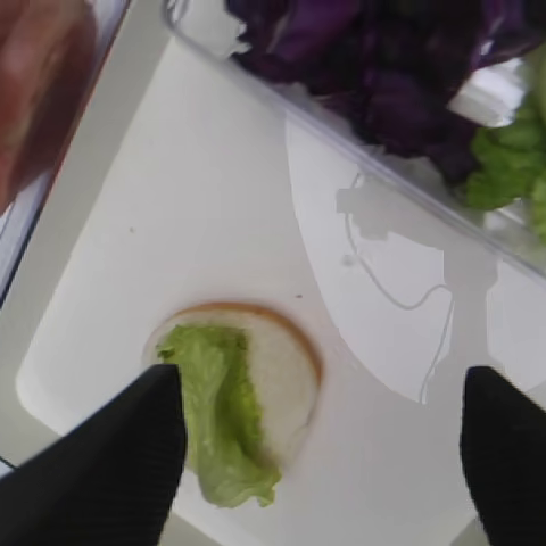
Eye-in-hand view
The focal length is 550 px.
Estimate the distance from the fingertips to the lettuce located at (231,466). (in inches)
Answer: around 5.5 in
